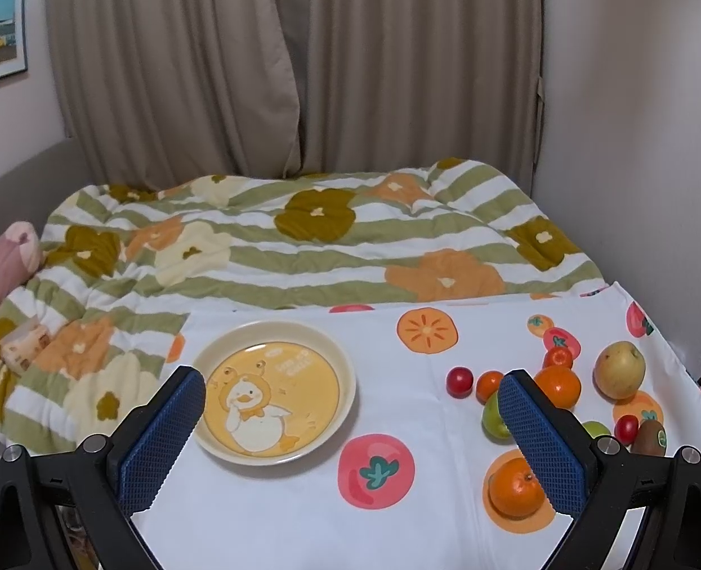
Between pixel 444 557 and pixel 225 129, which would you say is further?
pixel 225 129

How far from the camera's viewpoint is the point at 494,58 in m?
1.09

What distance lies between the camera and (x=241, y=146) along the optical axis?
125.2 centimetres

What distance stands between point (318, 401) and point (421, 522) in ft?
0.56

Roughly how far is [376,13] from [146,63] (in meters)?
0.94

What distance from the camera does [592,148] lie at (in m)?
0.93

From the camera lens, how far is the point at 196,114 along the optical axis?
1148 mm

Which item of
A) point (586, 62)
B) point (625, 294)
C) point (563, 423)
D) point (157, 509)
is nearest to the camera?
point (563, 423)

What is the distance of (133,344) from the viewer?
69.5 cm

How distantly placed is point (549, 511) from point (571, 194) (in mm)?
1231

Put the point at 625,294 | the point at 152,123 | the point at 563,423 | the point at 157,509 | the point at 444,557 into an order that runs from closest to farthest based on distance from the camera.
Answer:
the point at 563,423
the point at 444,557
the point at 157,509
the point at 625,294
the point at 152,123

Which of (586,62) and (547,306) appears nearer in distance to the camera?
(547,306)

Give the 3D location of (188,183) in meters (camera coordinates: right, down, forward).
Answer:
(-0.683, -0.421, 1.307)

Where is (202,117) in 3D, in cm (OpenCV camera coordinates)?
(-58.4, -65.5, 116.4)

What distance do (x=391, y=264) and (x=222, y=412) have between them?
0.60m

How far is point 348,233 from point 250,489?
76.1cm

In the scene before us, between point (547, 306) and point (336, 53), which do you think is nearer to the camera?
point (547, 306)

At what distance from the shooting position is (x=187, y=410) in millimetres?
95

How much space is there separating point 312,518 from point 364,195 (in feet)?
3.05

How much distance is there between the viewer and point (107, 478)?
5.6 cm

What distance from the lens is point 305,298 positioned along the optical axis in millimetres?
804

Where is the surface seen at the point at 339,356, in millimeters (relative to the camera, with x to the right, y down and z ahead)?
(-13, 82, 392)

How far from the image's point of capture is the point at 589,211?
3.336ft
